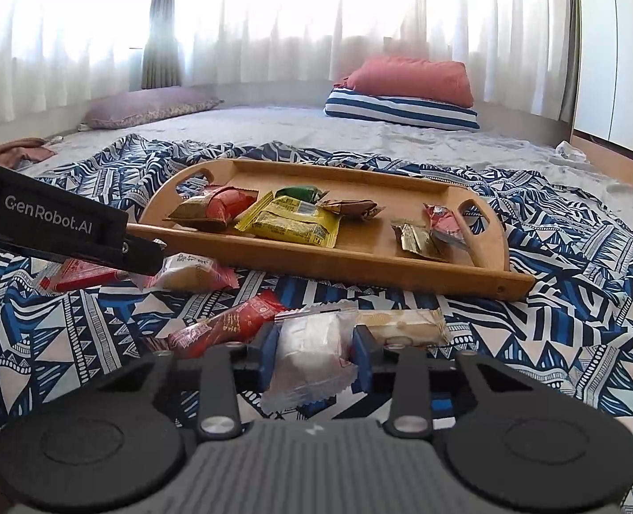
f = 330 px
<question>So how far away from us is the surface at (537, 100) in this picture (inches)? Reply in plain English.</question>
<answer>Measured from the camera, the surface at (537, 100) is 50.9 inches away.</answer>
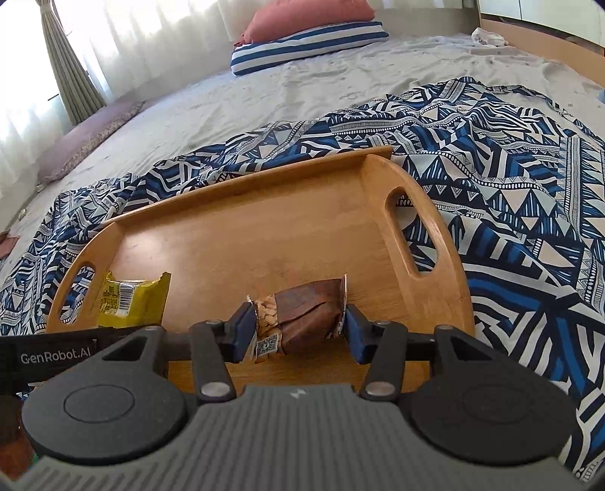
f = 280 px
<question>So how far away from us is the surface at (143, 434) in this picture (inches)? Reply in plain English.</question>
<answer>Measured from the camera, the surface at (143, 434) is 1.5 inches away.</answer>
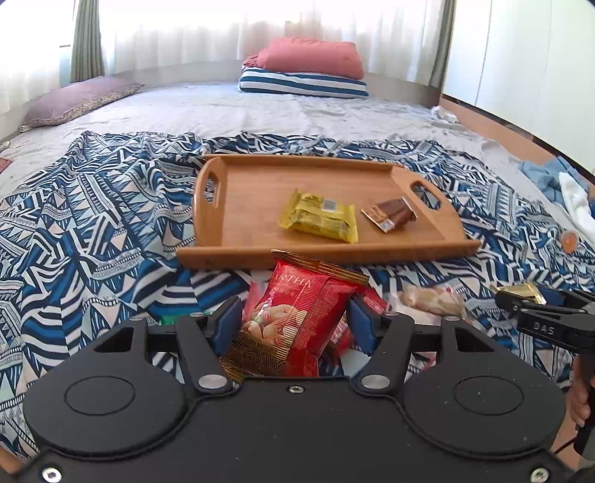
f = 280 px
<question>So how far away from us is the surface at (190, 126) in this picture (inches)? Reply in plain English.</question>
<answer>Measured from the camera, the surface at (190, 126) is 26.0 inches away.</answer>
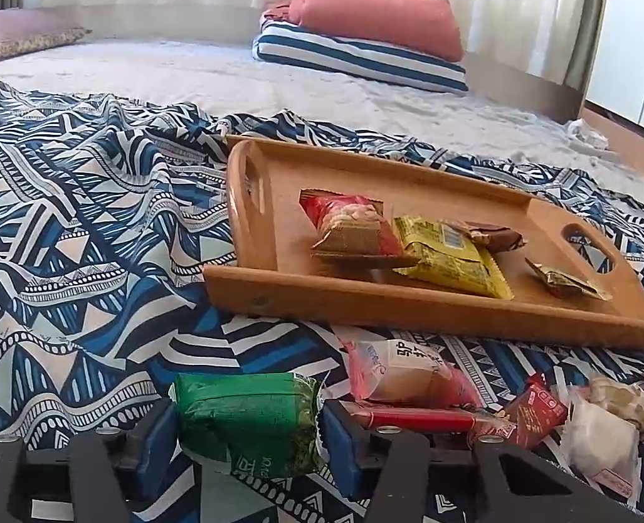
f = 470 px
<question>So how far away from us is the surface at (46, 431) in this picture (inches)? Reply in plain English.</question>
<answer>Measured from the camera, the surface at (46, 431) is 5.4 inches away.</answer>
